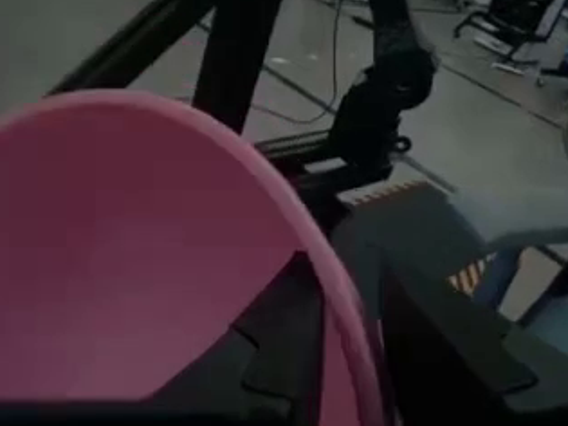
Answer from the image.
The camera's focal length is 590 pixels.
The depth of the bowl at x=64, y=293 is 0.17 m.
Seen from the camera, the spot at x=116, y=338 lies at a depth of 0.17 m.
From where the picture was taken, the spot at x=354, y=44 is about 3.63 m away.
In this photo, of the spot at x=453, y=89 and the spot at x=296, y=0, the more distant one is the spot at x=296, y=0.
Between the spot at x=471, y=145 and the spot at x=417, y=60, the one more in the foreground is the spot at x=417, y=60.
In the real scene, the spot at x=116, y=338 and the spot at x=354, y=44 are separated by 3.66 m, point to point.
